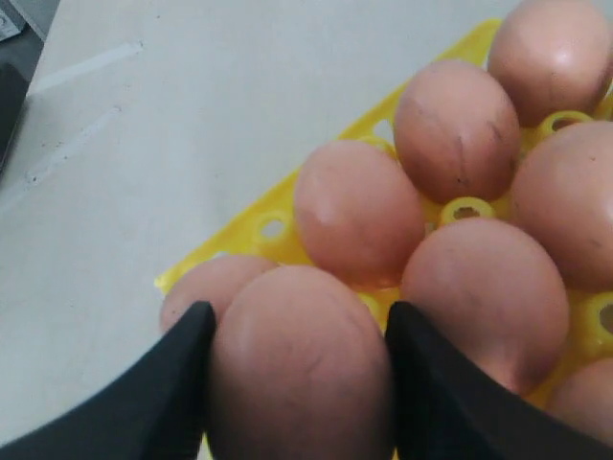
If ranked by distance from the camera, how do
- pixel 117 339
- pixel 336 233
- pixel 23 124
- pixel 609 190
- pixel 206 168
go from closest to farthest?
pixel 609 190
pixel 336 233
pixel 117 339
pixel 206 168
pixel 23 124

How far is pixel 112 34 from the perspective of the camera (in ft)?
1.34

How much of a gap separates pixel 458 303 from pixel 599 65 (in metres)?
0.10

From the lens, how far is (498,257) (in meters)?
0.11

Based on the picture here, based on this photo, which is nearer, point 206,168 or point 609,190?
point 609,190

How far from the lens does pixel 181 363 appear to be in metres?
0.09

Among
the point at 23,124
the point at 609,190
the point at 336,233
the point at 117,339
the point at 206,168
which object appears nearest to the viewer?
the point at 609,190

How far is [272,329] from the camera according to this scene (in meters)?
0.09

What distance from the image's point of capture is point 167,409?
0.08m

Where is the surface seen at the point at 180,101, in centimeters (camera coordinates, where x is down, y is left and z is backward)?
(-7.4, 8.4, -32.0)

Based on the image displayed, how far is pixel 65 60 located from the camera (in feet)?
1.33

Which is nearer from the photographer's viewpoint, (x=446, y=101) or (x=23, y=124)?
(x=446, y=101)

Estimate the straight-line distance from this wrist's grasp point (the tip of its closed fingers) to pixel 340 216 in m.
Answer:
0.04

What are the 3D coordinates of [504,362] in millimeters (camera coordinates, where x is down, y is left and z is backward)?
(35, -46, -110)

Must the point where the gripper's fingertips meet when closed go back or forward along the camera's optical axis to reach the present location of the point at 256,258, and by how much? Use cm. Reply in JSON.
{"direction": "forward", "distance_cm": 2.5}

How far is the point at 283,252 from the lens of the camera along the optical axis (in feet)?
0.55

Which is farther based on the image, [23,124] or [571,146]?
[23,124]

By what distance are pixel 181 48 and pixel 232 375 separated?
32.3cm

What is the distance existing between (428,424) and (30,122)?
0.37 meters

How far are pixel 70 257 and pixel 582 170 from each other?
0.809 feet

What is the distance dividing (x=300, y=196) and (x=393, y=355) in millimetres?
61

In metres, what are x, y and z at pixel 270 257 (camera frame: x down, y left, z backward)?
(0.017, 0.012, -0.169)

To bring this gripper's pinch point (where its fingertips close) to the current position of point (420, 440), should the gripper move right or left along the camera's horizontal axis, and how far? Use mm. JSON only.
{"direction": "right", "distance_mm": 23}

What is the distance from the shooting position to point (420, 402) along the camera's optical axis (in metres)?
0.09

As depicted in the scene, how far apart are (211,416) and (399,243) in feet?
0.25

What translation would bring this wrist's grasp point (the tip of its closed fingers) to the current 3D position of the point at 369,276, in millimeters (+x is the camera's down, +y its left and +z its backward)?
(-11, -21, -27)

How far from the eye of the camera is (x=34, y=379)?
0.723ft
